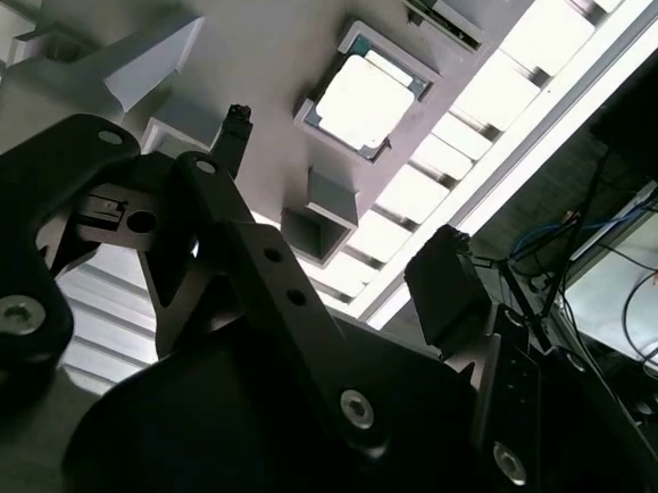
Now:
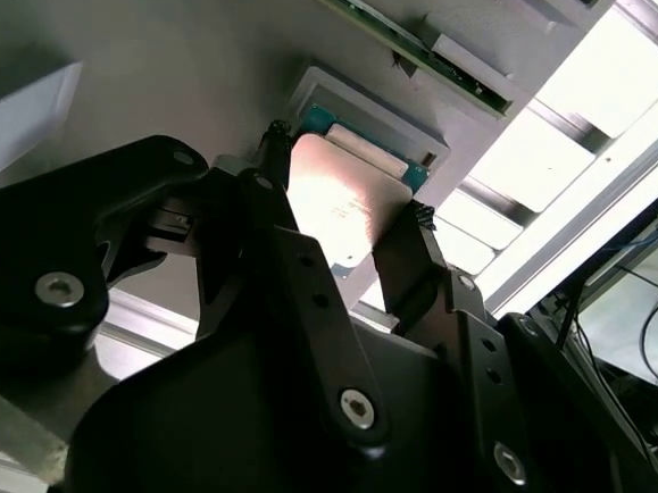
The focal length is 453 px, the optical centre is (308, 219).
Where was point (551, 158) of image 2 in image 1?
[512, 91]
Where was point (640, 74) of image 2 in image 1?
[568, 32]
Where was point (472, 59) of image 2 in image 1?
[456, 15]
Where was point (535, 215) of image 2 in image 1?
[501, 133]
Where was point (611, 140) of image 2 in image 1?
[551, 77]
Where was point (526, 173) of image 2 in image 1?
[495, 101]
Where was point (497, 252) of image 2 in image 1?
[474, 162]
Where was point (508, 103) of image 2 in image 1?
[479, 44]
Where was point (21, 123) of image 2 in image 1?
[177, 49]
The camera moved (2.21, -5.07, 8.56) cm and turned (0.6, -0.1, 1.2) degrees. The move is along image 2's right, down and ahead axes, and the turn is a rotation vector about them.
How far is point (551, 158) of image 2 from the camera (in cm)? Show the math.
Same point in image 1: (512, 91)
Lens distortion: small
With the camera's turn undone = (512, 91) rotated by (-0.6, 0.1, -1.2) degrees = (510, 92)
Disparity in y = 92 - 158 = -66 px
Pixels from centre = 92 - 219 = -127 px
Depth = (focal length * move down - pixels from centre * move ahead) / disparity = (453 * (-5.07) - (-127) * 8.56) / (-66) = (-2296.71 - (-1087.12)) / (-66) = -1209.59 / (-66) = 18.3 cm
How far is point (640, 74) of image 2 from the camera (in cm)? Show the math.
Same point in image 1: (568, 32)
Lens distortion: small
With the camera's turn undone = (568, 32) rotated by (-0.6, 0.1, -1.2) degrees = (564, 32)
Disparity in x = 564 - 640 = -76 px
Pixels from centre = 564 - 308 = 256 px
Depth = (focal length * move right - pixels from centre * move ahead) / disparity = (453 * 2.21 - 256 * 8.56) / (-76) = (1001.13 - 2191.36) / (-76) = -1190.23 / (-76) = 15.7 cm
